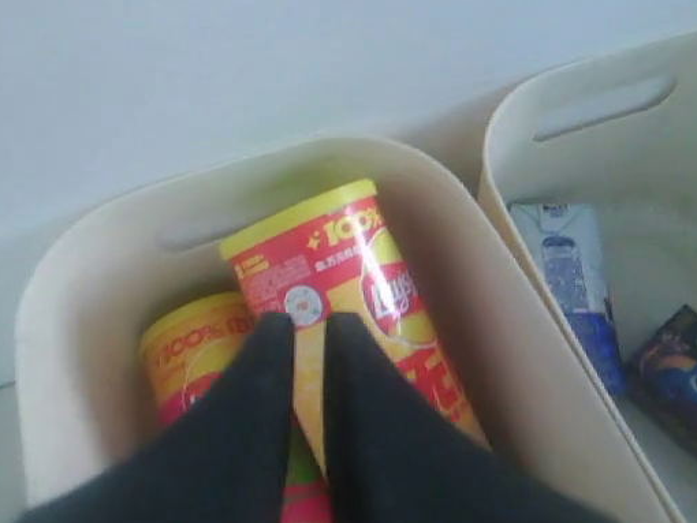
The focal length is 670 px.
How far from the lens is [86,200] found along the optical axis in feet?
0.84

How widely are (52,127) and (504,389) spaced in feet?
0.62

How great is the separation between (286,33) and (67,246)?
11.9cm

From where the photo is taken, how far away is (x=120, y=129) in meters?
0.23

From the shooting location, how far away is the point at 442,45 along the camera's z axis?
0.25m

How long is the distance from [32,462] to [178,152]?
0.12m

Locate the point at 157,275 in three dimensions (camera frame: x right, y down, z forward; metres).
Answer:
(-0.087, 0.006, 0.306)

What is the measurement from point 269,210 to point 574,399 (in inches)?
5.70

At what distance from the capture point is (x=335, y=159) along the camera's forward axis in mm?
282

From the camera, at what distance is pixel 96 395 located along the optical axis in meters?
0.29

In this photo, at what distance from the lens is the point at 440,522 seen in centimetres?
5.7

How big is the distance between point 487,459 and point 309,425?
0.20m

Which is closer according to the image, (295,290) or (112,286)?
(295,290)

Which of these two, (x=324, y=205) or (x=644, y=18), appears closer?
(x=324, y=205)

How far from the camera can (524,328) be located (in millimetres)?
247

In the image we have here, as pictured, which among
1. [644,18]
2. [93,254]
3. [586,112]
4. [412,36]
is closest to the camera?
[412,36]

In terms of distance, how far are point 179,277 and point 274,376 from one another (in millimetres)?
236

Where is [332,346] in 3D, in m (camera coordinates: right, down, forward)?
(-0.002, 0.013, 0.103)

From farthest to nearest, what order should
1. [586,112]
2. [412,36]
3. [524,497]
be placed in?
[586,112]
[412,36]
[524,497]

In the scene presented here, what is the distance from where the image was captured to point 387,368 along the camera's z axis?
9.6 centimetres

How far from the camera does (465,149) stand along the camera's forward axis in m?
0.32

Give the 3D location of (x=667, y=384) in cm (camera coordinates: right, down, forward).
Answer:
(15.0, 5.7, 33.4)

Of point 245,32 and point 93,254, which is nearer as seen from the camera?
point 245,32
